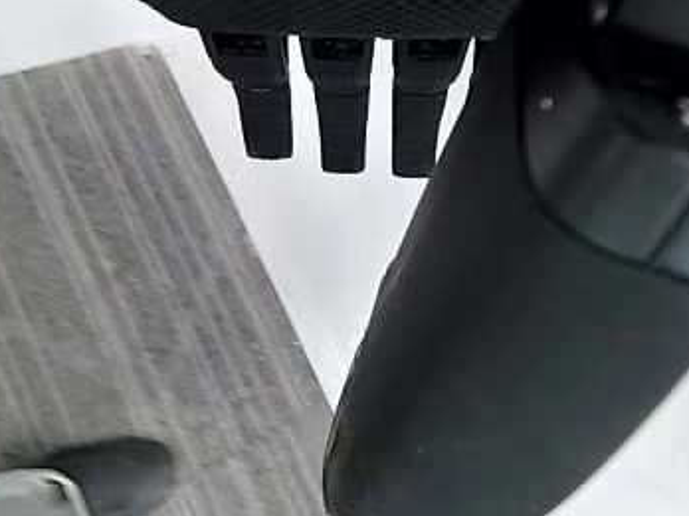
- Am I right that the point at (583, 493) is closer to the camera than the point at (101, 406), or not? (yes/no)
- yes
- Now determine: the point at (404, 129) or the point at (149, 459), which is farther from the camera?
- the point at (149, 459)
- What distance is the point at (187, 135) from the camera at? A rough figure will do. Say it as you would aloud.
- sixty-two centimetres
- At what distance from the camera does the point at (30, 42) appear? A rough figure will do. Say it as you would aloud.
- fifty-six centimetres
